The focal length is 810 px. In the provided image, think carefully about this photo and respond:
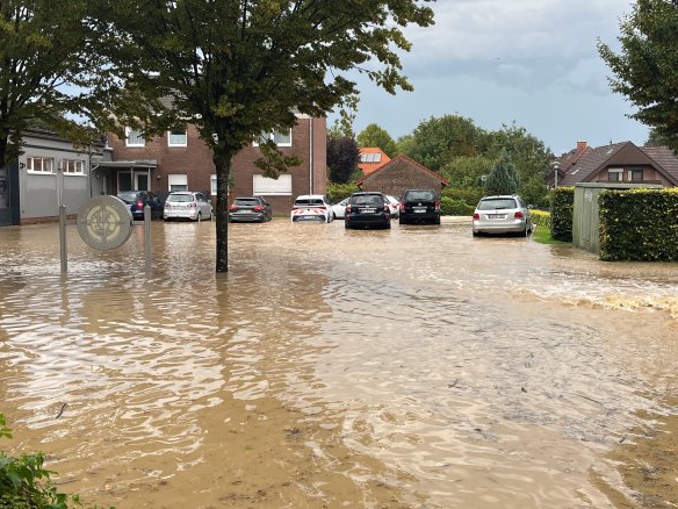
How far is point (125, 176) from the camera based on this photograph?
4754 cm

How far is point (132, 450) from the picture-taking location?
4990 mm

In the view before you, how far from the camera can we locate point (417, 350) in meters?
8.13

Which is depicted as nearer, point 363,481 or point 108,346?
point 363,481

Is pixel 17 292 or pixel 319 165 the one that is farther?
pixel 319 165

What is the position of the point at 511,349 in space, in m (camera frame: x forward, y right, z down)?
(8.23, 1.75, 0.96)

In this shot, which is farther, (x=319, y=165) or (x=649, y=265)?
(x=319, y=165)

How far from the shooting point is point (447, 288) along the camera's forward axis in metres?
13.1

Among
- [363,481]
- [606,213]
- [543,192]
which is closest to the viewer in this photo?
[363,481]

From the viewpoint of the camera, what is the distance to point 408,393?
6424 mm

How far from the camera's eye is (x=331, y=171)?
7451 centimetres

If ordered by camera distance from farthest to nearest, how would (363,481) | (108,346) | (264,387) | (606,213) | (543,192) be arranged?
(543,192)
(606,213)
(108,346)
(264,387)
(363,481)

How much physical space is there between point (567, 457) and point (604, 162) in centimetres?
6004

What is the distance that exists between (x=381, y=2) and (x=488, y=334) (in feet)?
24.1

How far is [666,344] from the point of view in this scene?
8.58 m

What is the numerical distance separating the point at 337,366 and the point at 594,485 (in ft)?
10.5

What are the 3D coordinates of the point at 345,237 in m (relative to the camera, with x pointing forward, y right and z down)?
(26.50, 0.20, -0.55)

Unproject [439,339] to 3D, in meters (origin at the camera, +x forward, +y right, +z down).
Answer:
(8.69, 1.08, 0.92)

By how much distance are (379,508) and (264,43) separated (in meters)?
11.4

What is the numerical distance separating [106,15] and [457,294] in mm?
7600

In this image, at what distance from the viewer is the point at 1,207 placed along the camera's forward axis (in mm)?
31952

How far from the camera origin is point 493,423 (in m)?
5.64

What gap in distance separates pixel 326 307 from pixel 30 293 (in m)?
4.76
